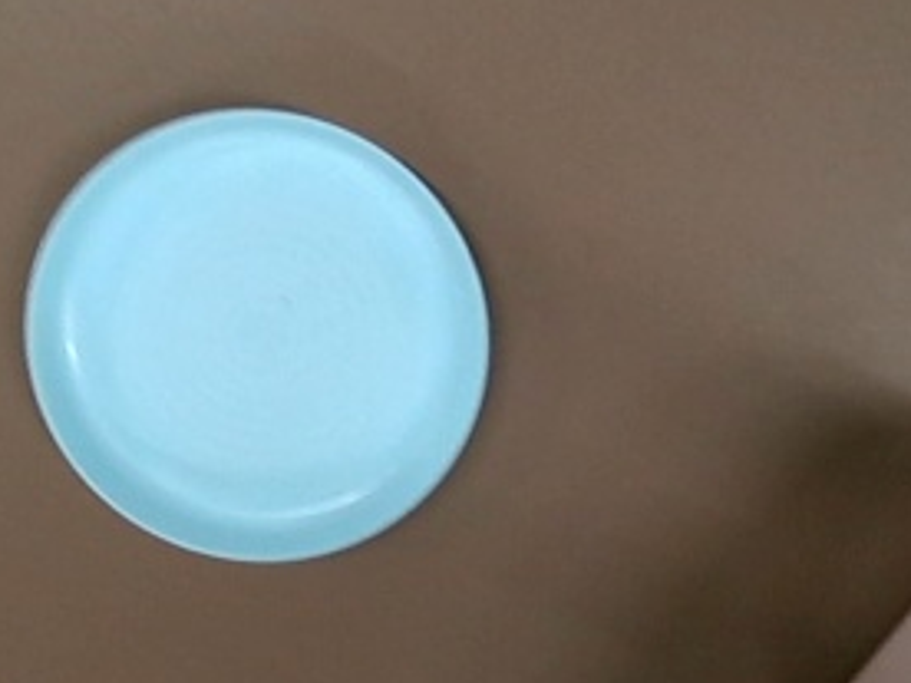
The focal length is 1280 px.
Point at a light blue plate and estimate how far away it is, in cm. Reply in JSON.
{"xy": [252, 321], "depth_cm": 53.1}
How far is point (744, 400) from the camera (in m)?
0.546
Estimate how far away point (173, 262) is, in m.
0.524
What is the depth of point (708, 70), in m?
0.515
